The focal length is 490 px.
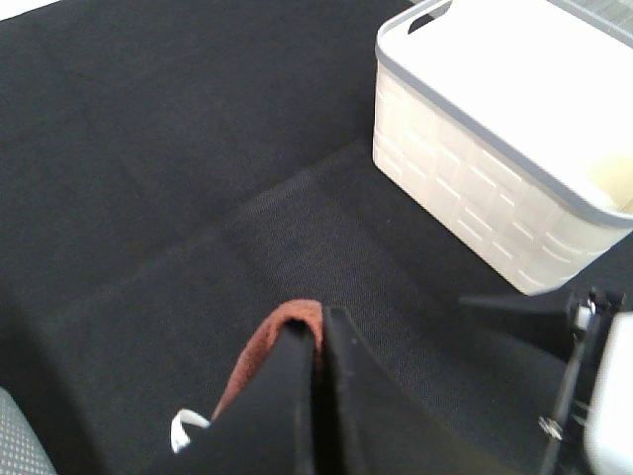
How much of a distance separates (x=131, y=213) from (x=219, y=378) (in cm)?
27.2

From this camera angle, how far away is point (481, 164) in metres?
0.55

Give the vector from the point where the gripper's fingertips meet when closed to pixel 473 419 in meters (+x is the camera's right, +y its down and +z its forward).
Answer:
(0.175, 0.193, 0.424)

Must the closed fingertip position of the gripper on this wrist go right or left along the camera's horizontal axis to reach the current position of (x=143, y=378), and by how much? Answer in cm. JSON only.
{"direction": "left", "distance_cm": 19.6}

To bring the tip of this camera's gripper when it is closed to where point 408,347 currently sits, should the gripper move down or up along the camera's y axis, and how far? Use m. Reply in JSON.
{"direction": "down", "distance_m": 0.126}

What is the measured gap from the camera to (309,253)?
65.6 cm

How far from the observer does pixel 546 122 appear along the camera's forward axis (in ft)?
2.37

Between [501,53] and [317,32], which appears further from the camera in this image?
[317,32]

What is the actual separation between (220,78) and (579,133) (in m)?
0.57

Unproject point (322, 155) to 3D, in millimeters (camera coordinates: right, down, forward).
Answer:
(13, -92, 750)

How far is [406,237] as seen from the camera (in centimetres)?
67.2

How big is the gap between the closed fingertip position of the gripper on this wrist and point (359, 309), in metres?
0.50

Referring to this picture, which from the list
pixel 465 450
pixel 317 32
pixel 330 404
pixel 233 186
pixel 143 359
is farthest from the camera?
pixel 317 32

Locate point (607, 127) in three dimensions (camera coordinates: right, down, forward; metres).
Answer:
(0.389, -0.118, 0.654)

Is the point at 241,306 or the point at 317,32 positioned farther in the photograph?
the point at 317,32

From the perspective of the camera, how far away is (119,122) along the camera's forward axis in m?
0.79

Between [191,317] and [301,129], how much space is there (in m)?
0.34

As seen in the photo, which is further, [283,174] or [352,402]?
[283,174]

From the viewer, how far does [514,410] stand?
0.55 metres

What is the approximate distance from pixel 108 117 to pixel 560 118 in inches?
27.09

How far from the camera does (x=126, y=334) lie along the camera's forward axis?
0.59 m

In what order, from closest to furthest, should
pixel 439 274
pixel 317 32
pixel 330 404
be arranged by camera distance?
pixel 330 404 → pixel 439 274 → pixel 317 32

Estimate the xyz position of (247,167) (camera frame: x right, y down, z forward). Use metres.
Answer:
(-0.101, -0.073, 0.736)

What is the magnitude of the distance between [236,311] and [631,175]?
1.811ft

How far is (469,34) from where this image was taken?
712mm

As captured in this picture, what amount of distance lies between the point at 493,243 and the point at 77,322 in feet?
1.71

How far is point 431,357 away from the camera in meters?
0.58
